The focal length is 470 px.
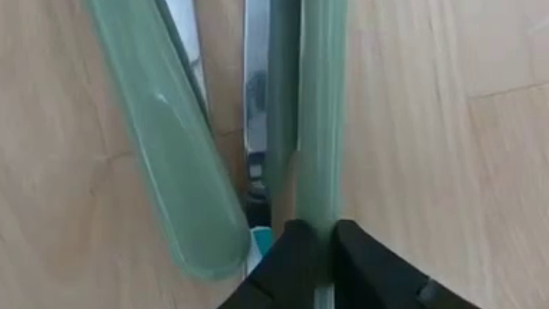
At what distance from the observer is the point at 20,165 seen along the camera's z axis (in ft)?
0.31

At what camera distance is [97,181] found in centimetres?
9.4

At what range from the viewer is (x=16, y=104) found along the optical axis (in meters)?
0.09

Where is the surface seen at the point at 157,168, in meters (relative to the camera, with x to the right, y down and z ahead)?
(-0.023, 0.003, 0.090)

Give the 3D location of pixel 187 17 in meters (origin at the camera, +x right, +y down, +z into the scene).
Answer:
(-0.017, -0.027, 0.091)

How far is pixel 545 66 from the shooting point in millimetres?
100

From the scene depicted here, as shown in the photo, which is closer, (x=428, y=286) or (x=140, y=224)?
(x=428, y=286)

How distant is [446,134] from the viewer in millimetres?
101

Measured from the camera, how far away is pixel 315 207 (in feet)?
0.30

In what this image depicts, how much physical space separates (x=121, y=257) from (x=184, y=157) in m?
0.03

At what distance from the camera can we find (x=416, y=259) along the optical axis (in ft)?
0.35

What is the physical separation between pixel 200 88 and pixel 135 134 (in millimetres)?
16

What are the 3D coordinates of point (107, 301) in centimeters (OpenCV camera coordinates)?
(-3.6, 3.1, 9.9)

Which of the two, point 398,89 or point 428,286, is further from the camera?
point 398,89

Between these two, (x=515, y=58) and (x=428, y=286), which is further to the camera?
(x=515, y=58)

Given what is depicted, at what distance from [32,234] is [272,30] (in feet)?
0.21

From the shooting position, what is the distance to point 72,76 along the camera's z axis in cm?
9.0

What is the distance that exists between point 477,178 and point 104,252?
0.08 meters

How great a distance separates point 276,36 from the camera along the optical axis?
93mm

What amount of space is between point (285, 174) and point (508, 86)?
5.2 centimetres

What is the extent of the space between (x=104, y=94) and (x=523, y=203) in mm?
95
